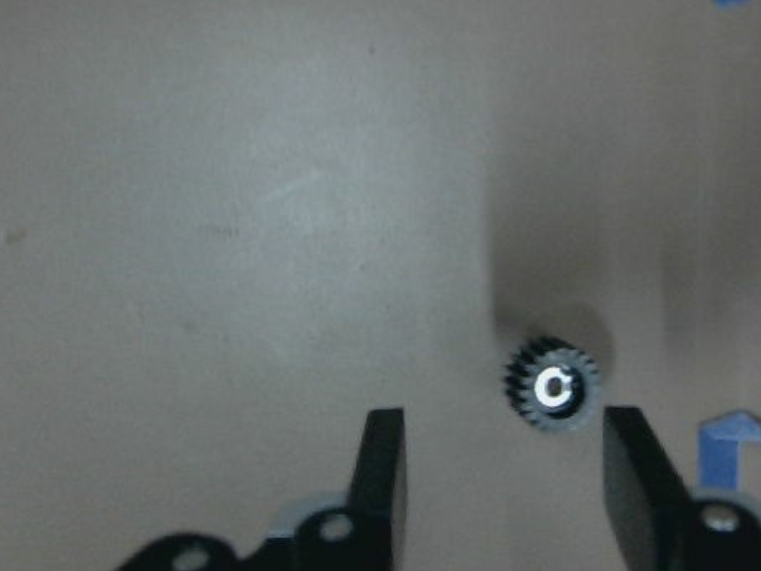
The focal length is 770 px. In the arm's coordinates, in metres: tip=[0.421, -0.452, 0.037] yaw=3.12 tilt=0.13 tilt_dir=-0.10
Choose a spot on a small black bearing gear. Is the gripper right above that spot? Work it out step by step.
Small black bearing gear: at (552, 378)
Where the gripper would land: (512, 383)
Gap right in the image ≈ 0.010 m
Gap up in the image ≈ 0.001 m
Image right, in the arm's axes = (cos(yaw), sin(yaw)) = (cos(3.12), sin(3.12)) = (-1.000, 0.022)
Image up, in the arm's axes = (-sin(yaw), cos(yaw)) = (-0.022, -1.000)
Move = gap right · image right + gap up · image up = 0.010 · (-1.000, 0.022) + 0.001 · (-0.022, -1.000) = (-0.010, -0.001) m
Target = tip + move = (0.421, -0.452) + (-0.010, -0.001) = (0.411, -0.453) m
Distance to move = √((-0.010)² + (-0.001)²) = 0.010 m
Lined up (within 0.02 m)? 0.010 < 0.02, so yes
